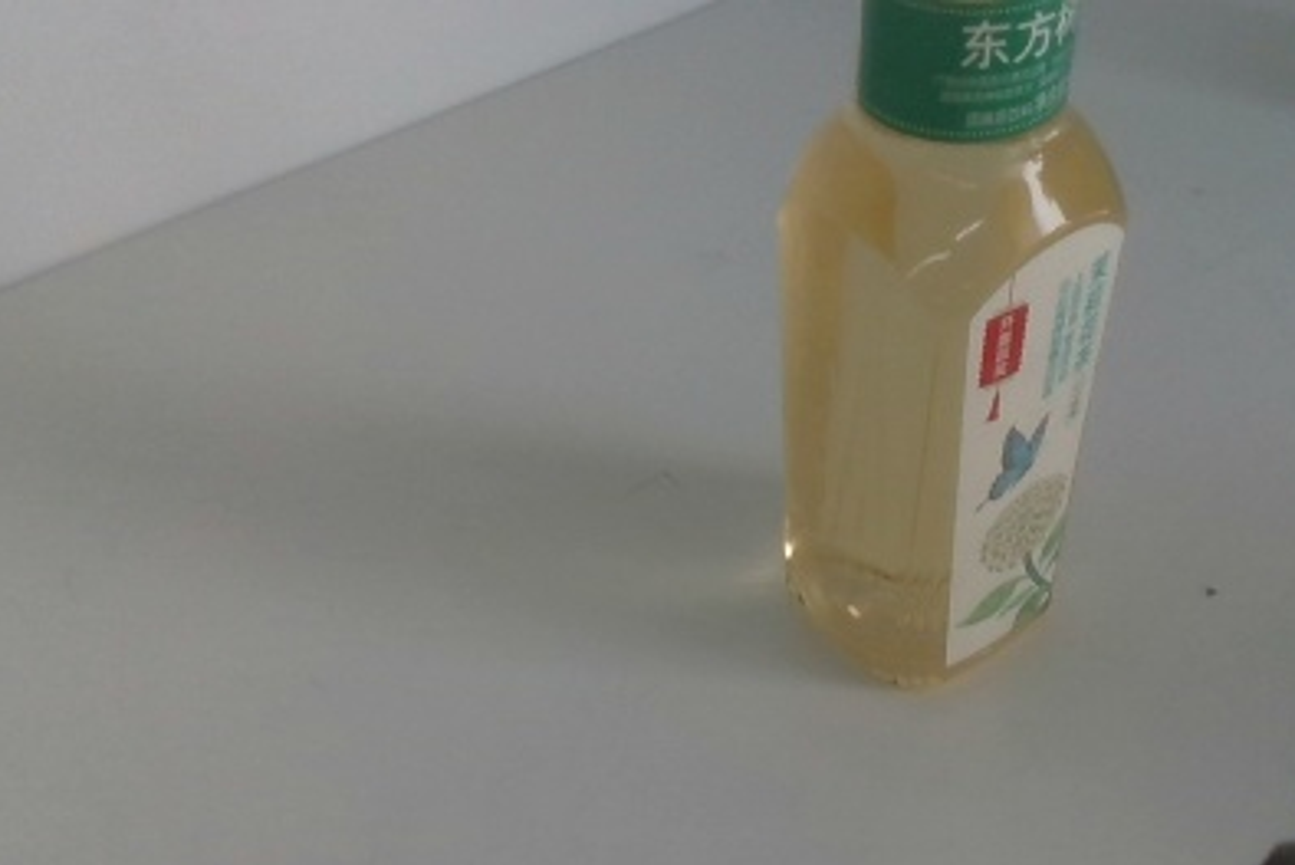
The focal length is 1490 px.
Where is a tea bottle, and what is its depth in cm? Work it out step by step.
Pixel: (958, 363)
Edge pixels: (783, 343), (1102, 343)
Apparent size = 1102 - 783 = 319 px
Physical size ≈ 6.8 cm
Distance = focal length · physical size / apparent size = 1490 · 6.8 / 319 = 31.8 cm
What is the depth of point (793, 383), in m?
0.34
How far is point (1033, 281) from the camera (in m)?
0.29
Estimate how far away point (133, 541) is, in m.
0.43
